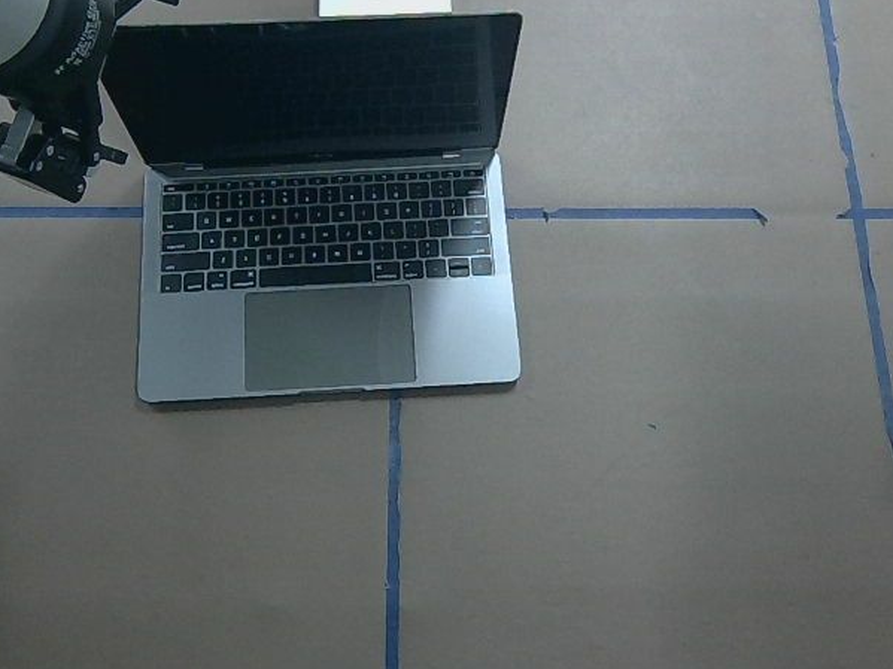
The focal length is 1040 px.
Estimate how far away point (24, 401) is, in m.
0.832
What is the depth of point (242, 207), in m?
0.891
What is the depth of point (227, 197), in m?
0.895
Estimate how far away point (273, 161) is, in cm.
90.1
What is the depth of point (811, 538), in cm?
79.8
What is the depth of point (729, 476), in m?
0.821
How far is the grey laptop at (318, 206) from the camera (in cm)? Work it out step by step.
Physical span ~ 30.3 cm
Endpoints: (140, 211), (496, 201)
Apparent span = sqrt((496 - 140)**2 + (211 - 201)**2) = 356 px
Distance = focal length * physical span / apparent span = 1040 * 30.3 / 356 = 88.5 cm
